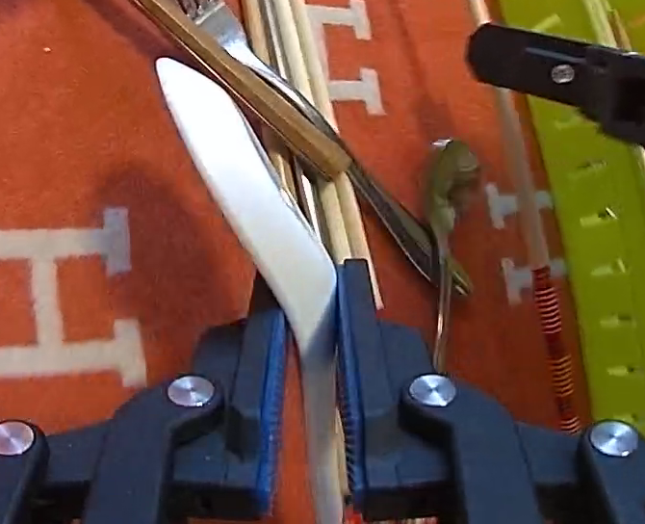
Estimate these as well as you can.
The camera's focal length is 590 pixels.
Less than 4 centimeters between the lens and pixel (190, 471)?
no
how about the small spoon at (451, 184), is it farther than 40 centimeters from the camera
no
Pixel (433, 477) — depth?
7.4 centimeters
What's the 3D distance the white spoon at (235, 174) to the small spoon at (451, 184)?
10.1 centimeters
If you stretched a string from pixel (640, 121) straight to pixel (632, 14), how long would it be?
23.7 centimeters
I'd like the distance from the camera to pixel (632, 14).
26.4 centimeters
